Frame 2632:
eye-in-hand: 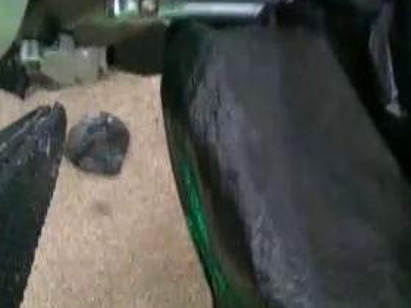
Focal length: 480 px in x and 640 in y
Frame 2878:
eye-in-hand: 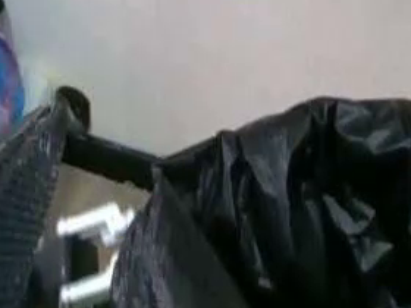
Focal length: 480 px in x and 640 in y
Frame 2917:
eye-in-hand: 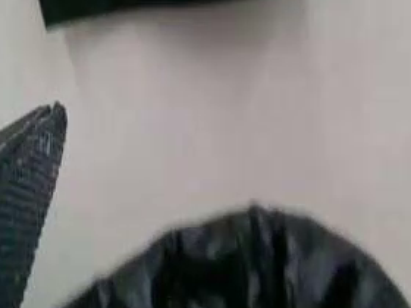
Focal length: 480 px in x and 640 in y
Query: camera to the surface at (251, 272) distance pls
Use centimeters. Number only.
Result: 42.4
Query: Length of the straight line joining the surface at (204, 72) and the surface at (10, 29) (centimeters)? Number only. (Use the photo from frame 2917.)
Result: 25.8
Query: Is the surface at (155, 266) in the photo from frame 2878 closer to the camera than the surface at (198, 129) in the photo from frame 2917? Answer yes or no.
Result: Yes
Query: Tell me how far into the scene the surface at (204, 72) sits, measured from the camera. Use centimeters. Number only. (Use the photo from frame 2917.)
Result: 58.8
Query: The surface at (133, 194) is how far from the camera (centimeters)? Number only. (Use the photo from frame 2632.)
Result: 44.3
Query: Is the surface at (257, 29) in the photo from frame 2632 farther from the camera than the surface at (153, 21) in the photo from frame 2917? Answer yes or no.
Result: No
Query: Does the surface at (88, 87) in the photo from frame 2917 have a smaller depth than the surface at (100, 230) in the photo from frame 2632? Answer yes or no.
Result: No
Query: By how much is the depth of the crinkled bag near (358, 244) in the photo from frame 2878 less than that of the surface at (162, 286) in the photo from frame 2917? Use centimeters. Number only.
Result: 9.5
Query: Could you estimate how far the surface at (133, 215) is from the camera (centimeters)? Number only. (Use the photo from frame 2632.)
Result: 43.2
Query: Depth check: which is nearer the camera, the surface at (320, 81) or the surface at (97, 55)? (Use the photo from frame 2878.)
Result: surface at (320, 81)
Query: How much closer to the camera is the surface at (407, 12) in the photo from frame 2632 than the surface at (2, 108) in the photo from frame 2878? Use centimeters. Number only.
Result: 39.0
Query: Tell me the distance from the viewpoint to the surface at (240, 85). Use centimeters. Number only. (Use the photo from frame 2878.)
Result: 58.9
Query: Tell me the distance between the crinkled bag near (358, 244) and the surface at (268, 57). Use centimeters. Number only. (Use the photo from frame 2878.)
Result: 26.9
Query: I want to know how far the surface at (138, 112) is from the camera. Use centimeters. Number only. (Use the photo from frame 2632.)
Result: 49.6
